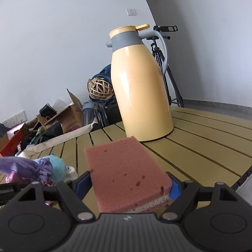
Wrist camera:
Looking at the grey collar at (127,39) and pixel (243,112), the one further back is pixel (243,112).
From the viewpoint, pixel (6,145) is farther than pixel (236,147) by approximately 36 cm.
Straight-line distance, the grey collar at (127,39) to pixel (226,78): 205 cm.
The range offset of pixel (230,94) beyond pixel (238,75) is 23 cm.
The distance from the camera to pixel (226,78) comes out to 167 cm.
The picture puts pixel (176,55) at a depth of 235 cm.
